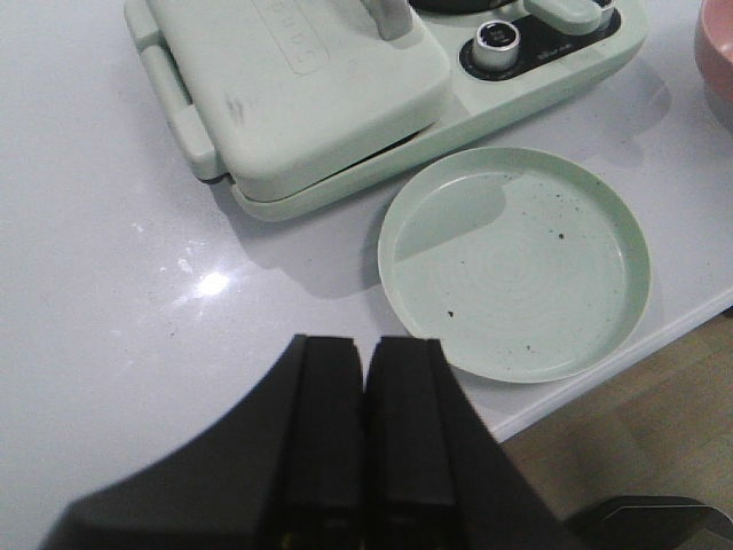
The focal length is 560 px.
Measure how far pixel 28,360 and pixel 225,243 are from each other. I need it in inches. About 6.1 inches.
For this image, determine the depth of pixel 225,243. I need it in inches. About 17.0 inches.
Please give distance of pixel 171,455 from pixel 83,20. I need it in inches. About 24.0 inches.
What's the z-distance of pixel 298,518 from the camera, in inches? About 2.8 inches.
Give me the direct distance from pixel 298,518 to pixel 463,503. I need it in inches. About 0.8 inches.
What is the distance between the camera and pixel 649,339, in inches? About 14.8 inches.
